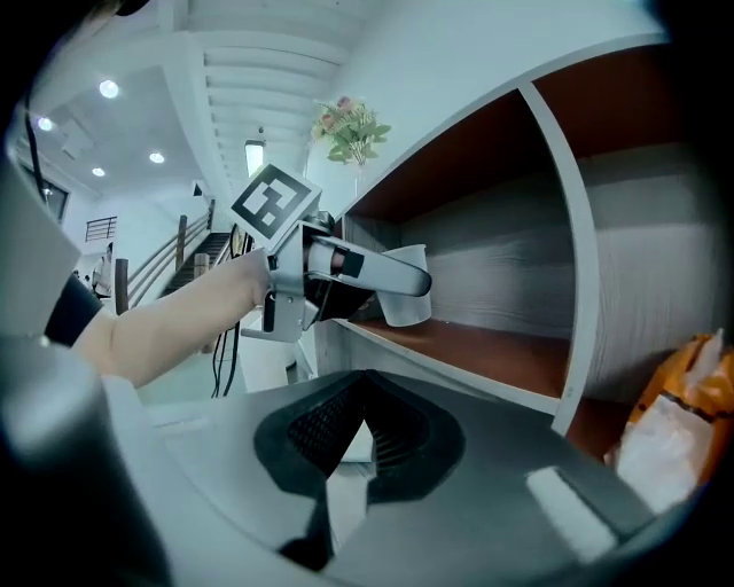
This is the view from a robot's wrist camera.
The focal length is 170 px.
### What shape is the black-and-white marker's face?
The marker's face is square.

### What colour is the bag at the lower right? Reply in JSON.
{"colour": ["orange", "white"]}

### is the spot at 275,314 nearer to camera compared to the spot at 384,439
(Y/N)
N.

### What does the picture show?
A wide-angle view from a gripper shows a person's arm working a second gripper that holds a translucent cup by a shelf unit, with flowers and a staircase behind.

### How far away from the viewer does the red-brown shelf board @ 482,355 sit?
13.8cm.

